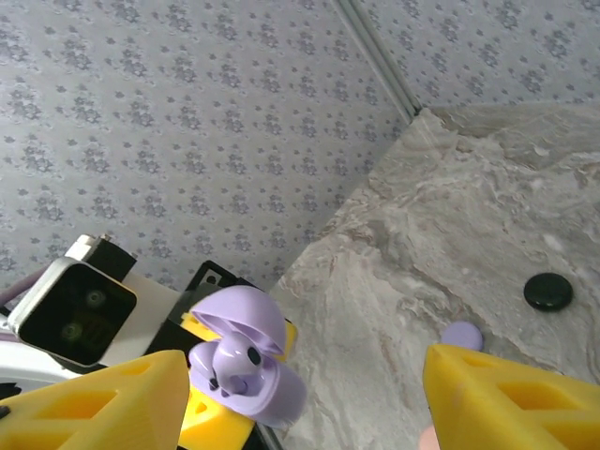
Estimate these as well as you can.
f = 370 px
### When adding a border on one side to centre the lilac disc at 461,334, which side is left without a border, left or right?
left

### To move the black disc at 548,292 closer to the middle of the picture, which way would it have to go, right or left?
left

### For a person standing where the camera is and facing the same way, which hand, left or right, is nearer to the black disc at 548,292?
right

